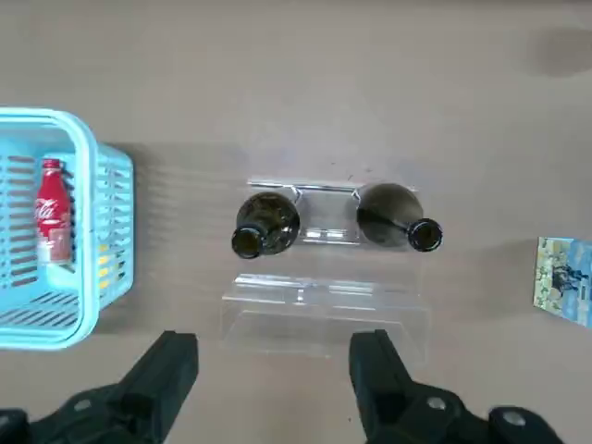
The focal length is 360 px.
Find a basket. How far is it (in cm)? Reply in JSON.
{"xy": [52, 304], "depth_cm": 58.4}
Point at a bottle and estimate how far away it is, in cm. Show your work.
Pixel: (52, 203)
Opposite edges: (50, 159), (54, 262)
Size in the image = √((54 − 50)² + (262 − 159)²) = 103 px
Actual size ≈ 17.7 cm
Distance from the camera = focal length × actual size ÷ size in the image = 360 × 17.7 ÷ 103 = 61.9 cm
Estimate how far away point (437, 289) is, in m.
0.624
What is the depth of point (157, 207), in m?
0.639
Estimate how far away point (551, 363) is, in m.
0.624
